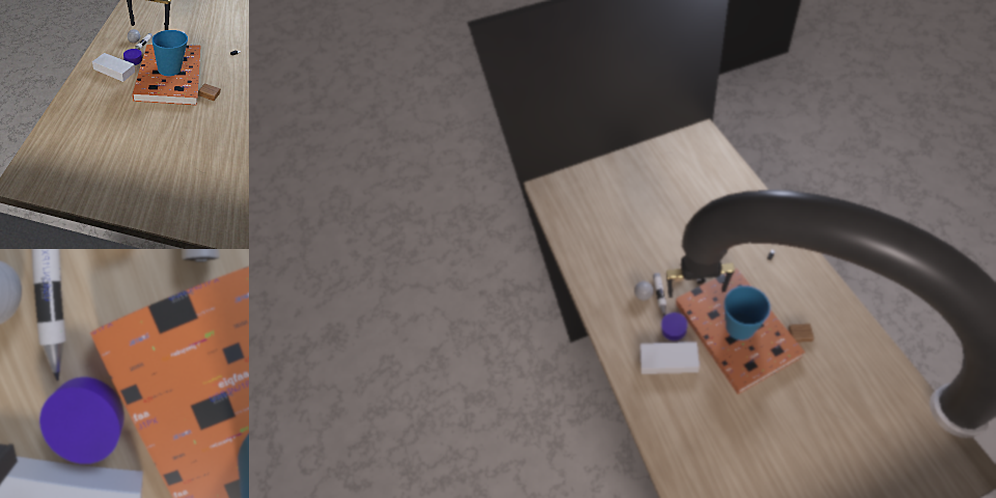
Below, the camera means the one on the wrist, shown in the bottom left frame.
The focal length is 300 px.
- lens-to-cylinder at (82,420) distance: 179 mm
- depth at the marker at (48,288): 167 mm
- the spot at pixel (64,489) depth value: 190 mm
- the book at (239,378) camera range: 159 mm
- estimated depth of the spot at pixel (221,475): 176 mm
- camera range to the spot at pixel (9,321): 193 mm
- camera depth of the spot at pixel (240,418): 165 mm
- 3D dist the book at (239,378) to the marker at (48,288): 120 mm
